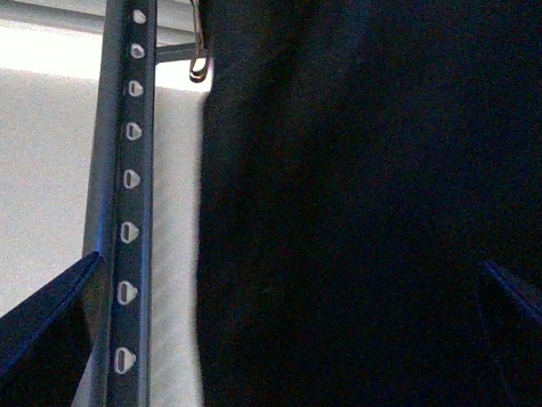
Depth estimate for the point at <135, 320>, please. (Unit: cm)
37.6
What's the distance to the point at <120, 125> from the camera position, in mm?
450
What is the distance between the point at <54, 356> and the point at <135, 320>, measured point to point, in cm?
31.5
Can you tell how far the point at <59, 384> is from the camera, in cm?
8.1
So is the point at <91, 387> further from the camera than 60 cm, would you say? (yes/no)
No.
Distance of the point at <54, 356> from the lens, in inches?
3.1
